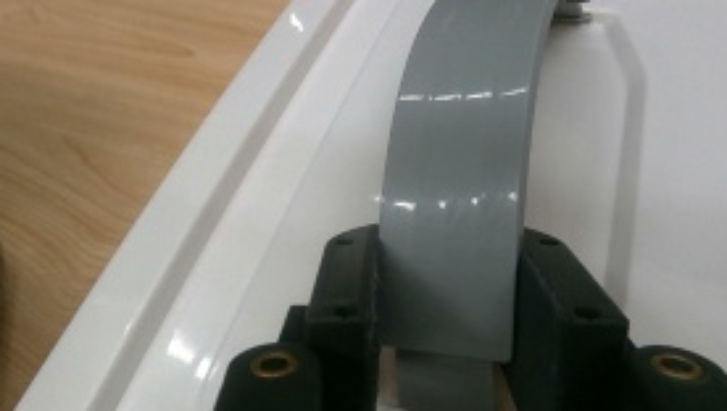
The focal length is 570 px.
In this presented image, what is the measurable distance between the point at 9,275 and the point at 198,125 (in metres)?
0.086

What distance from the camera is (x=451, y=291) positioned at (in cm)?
8.3

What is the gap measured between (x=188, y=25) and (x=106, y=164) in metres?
0.078

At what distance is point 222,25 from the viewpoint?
0.260m

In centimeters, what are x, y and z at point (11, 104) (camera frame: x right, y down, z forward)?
(-15.1, -4.3, 25.4)

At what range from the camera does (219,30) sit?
25.8cm

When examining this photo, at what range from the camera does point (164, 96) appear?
0.788ft

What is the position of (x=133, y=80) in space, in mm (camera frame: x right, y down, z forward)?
(-97, -52, 249)

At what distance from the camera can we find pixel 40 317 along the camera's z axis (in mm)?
190

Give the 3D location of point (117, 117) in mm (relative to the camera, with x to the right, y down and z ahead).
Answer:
(-100, -35, 238)

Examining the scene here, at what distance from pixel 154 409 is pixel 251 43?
0.545 feet

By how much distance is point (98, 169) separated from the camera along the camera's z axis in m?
0.223

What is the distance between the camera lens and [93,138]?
0.234 m

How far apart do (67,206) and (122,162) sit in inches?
1.01

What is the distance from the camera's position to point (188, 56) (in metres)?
0.252

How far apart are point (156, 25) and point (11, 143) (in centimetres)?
8.0

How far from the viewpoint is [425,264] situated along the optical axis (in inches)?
3.33

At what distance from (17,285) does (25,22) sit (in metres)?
0.151
